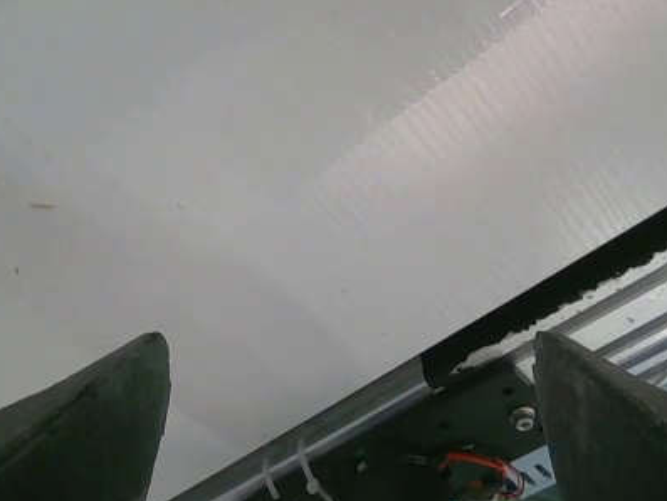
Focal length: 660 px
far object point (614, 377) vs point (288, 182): point (288, 182)
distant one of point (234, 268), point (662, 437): point (234, 268)
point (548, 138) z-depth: 26 cm
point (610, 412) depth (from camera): 10 cm
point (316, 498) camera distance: 39 cm
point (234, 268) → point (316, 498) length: 17 cm
